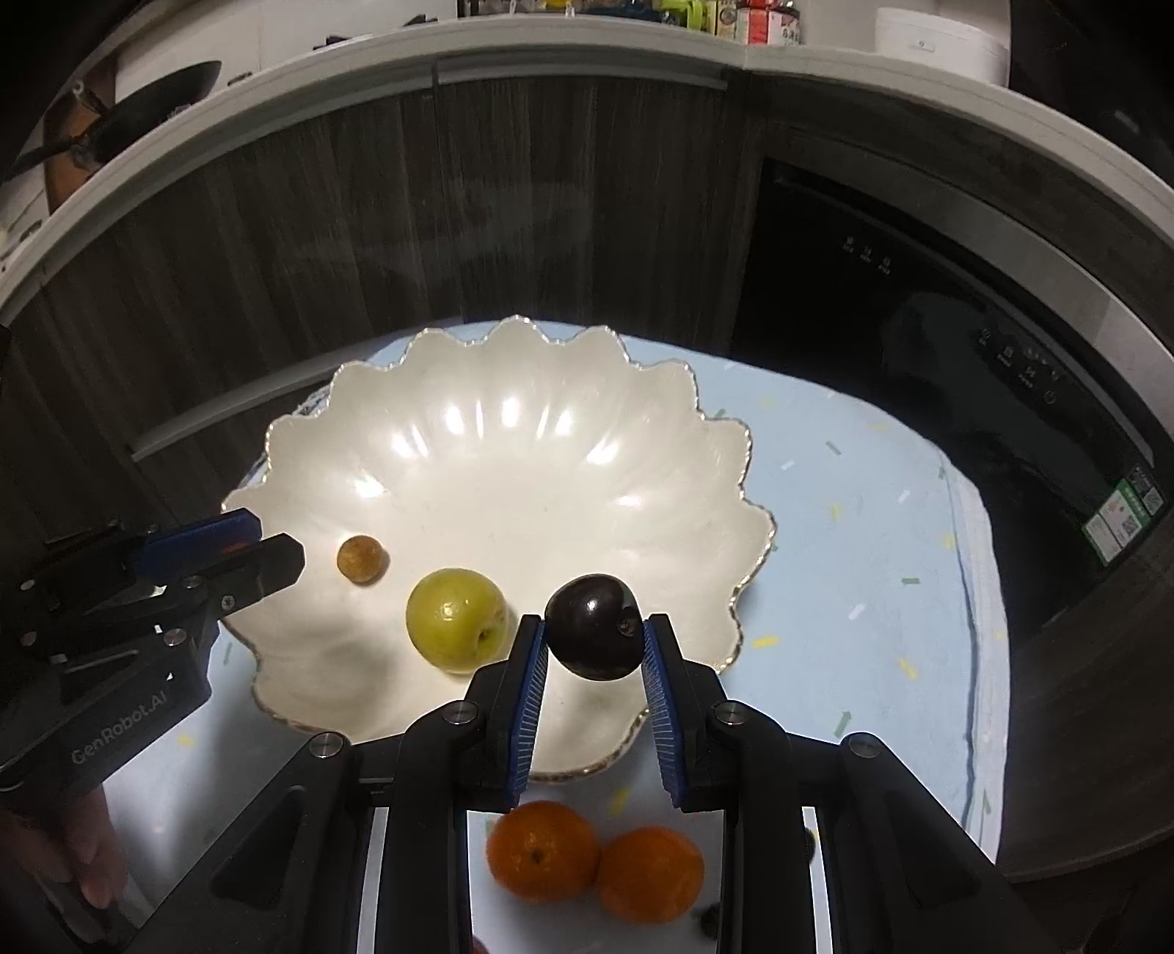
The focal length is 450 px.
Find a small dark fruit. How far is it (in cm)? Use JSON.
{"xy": [593, 617], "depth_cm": 11.1}
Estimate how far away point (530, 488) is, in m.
0.281
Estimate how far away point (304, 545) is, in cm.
22.7
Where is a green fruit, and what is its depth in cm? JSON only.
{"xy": [458, 617], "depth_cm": 17.9}
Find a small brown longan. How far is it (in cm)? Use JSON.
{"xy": [360, 561], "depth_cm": 22.2}
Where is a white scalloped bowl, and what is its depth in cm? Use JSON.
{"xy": [523, 459], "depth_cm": 29.5}
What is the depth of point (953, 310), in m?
0.287
